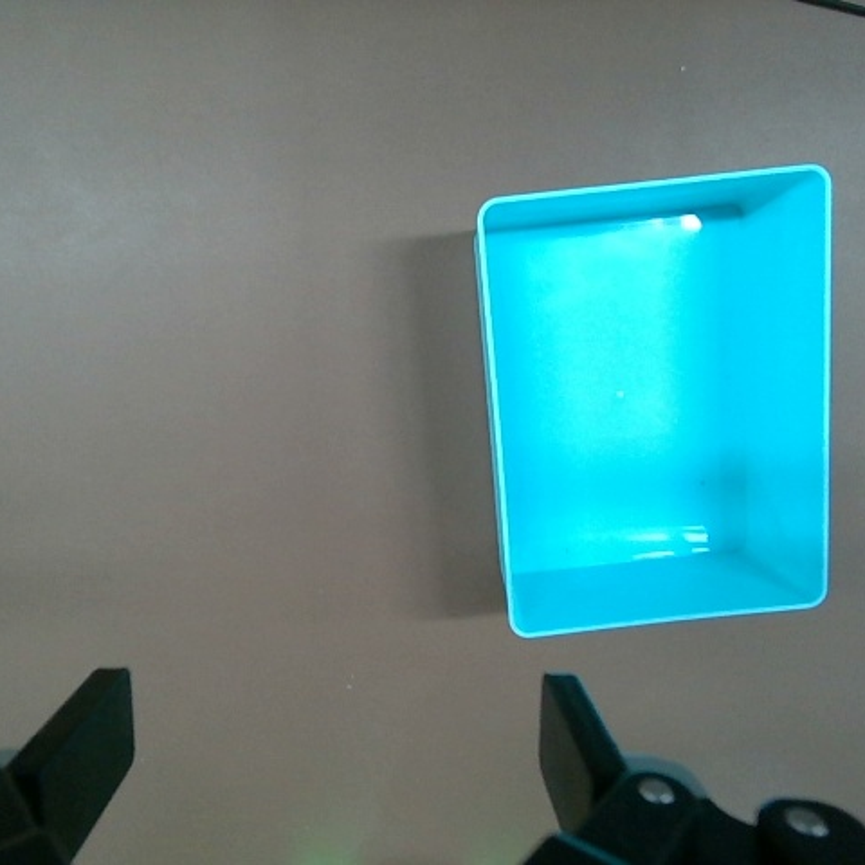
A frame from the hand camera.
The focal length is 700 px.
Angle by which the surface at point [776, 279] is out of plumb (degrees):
5
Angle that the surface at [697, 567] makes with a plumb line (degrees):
6
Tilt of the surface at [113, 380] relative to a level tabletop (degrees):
0
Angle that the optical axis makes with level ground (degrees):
79
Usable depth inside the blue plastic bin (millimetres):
97
